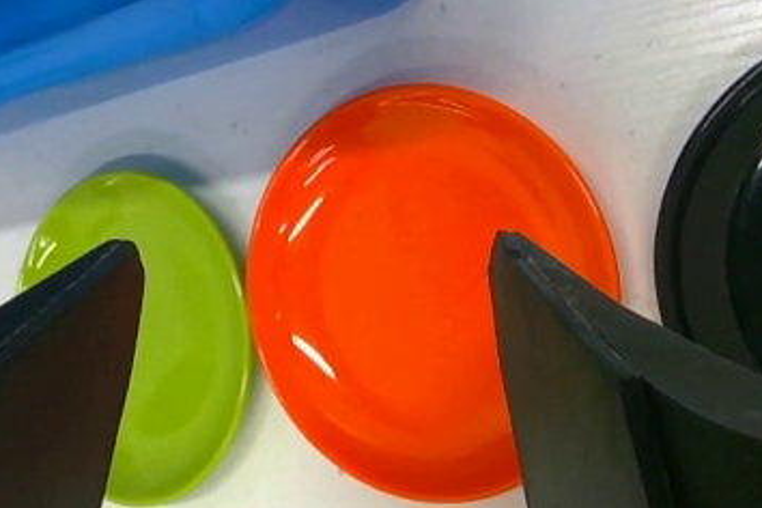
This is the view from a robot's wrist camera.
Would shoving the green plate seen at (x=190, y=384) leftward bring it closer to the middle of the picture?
no
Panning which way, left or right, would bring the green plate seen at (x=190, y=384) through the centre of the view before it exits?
left
